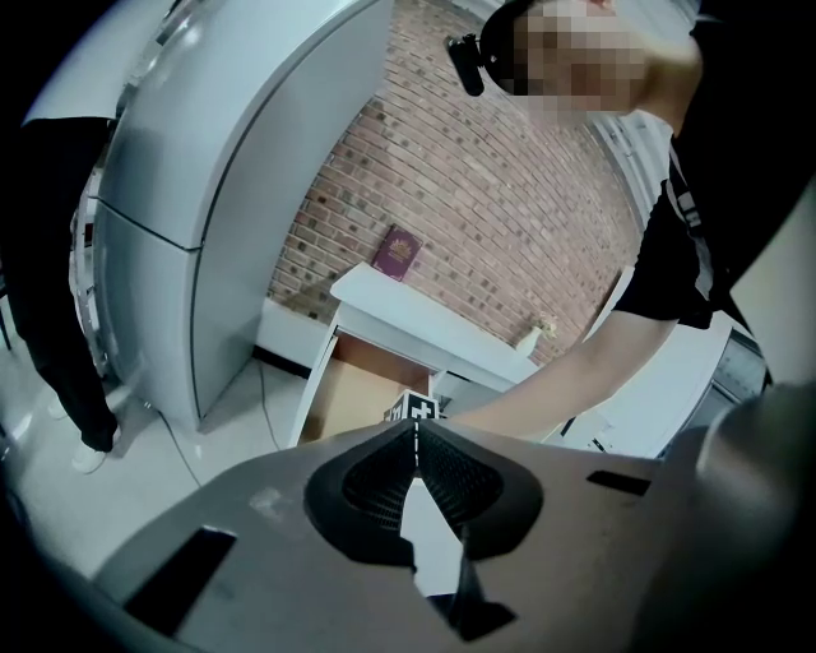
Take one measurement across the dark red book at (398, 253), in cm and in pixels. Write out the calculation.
True size ≈ 16.3 cm
Endpoints: (380, 243), (412, 262)
Apparent size = √((412 − 380)² + (262 − 243)²) = 37 px
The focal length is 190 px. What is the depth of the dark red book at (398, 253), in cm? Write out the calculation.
Distance from the camera = focal length × true size / apparent size = 190 × 16.3 / 37 = 83.7 cm
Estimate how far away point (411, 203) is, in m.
0.78
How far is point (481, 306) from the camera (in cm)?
105.2
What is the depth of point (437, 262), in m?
0.91
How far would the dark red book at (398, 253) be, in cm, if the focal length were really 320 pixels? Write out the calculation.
Distance from the camera = focal length × true size / apparent size = 320 × 16.3 / 37 = 141.0 cm
